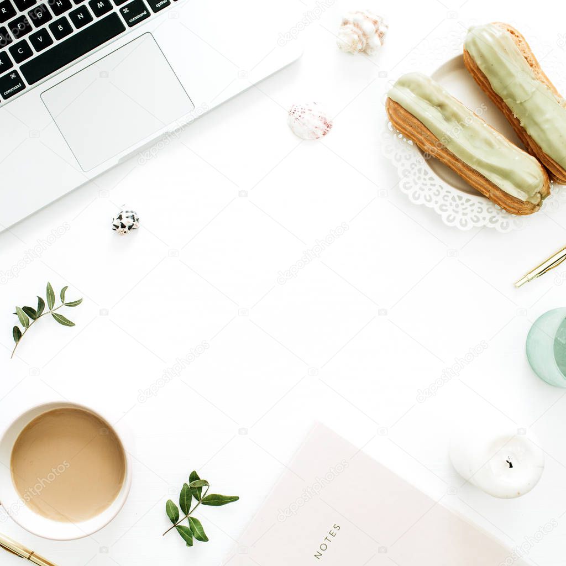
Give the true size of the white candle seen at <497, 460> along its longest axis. 8 centimetres.
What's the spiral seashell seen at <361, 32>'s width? 4 centimetres.
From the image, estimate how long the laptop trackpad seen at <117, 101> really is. 10 centimetres.
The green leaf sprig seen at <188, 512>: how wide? 5 centimetres.
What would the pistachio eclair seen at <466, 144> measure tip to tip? 15 centimetres.
